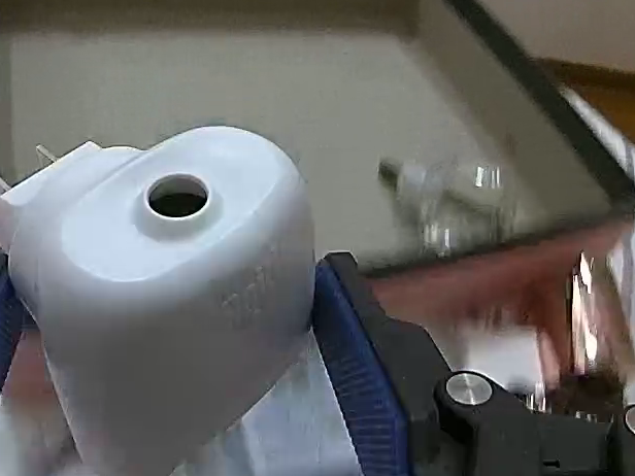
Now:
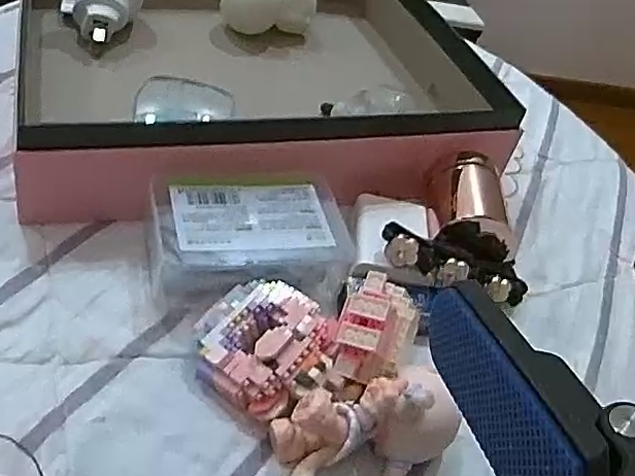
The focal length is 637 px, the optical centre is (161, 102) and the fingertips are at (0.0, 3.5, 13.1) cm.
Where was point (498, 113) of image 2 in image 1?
[614, 206]
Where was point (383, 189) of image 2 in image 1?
[483, 306]
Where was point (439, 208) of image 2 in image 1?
[554, 334]
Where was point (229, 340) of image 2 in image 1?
out of view
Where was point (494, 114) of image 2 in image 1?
[610, 209]
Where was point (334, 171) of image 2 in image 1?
[432, 298]
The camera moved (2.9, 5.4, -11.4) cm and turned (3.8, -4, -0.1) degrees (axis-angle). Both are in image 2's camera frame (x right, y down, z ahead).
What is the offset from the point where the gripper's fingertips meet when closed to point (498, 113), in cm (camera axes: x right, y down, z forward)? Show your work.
Match in image 1: (614, 206)
Lens distortion: too large to triangulate
Depth ≈ 32.1 cm
Right of the camera ≈ 18.9 cm
Down from the camera ≈ 0.6 cm
Offset = (right, down, depth) − fingertips = (18.9, 0.6, 32.1) − (0.0, 3.5, 13.1) = (18.9, -2.9, 19.0) cm
Would the fingertips close on that exact spot? no
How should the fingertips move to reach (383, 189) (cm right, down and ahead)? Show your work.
Match in image 1: (483, 306)
Lens distortion: too large to triangulate
Depth ≈ 33.0 cm
Right of the camera ≈ 12.1 cm
Down from the camera ≈ 4.7 cm
Offset = (right, down, depth) − fingertips = (12.1, 4.7, 33.0) − (0.0, 3.5, 13.1) = (12.1, 1.2, 19.9) cm
Would the fingertips close on that exact spot? no
